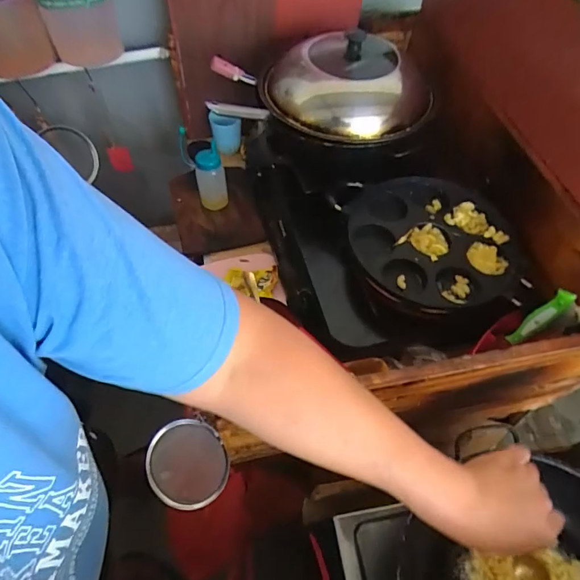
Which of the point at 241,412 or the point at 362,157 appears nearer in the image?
the point at 241,412

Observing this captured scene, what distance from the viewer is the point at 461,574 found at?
20.11 inches

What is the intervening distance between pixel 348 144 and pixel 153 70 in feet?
1.857

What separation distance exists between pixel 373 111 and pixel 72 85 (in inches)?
29.46

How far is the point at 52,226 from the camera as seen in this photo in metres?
0.208

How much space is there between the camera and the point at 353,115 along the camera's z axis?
0.715 meters

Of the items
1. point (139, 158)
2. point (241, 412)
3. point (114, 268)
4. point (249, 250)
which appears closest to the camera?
point (114, 268)

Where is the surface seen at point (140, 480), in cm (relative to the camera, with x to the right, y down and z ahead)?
(-41.7, 53.3, 118.8)

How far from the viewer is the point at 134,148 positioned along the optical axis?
1.184 metres

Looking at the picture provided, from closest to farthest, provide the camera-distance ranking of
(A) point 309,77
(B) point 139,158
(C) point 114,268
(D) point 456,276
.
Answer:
(C) point 114,268
(D) point 456,276
(A) point 309,77
(B) point 139,158

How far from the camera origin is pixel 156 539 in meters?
1.178

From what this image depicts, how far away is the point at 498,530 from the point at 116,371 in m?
0.347

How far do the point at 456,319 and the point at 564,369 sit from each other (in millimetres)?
151

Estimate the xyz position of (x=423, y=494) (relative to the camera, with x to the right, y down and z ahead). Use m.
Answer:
(0.114, 0.174, 0.361)

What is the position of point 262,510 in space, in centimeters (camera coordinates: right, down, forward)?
(-5.0, 41.1, 79.1)

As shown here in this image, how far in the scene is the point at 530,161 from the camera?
0.683 meters

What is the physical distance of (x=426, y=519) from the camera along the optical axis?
37.4cm

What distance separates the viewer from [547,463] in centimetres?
51.0

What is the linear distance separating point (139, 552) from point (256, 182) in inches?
41.08

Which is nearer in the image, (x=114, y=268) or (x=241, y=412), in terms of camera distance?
(x=114, y=268)

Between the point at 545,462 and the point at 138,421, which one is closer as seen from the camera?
the point at 545,462

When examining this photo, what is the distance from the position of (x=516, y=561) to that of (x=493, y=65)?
105.9 cm

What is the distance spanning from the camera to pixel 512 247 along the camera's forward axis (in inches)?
27.28
